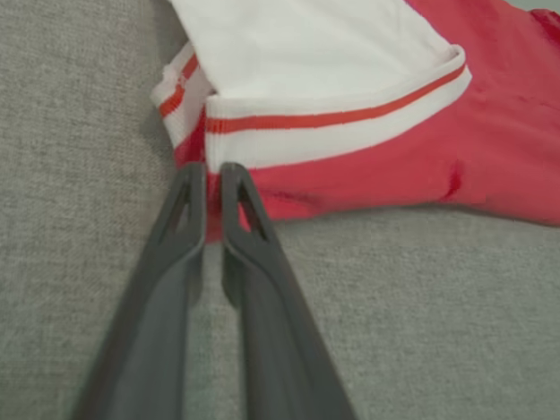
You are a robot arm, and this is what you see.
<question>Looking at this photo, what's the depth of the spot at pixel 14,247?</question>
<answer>About 93 mm.</answer>
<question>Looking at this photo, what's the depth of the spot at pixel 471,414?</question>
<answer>About 157 mm.</answer>
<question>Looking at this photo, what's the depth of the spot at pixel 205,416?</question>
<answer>About 107 mm.</answer>
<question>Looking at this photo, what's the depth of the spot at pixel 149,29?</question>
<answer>About 143 mm.</answer>
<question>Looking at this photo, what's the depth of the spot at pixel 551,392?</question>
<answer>About 184 mm.</answer>
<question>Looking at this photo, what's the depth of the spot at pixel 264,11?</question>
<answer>About 151 mm.</answer>
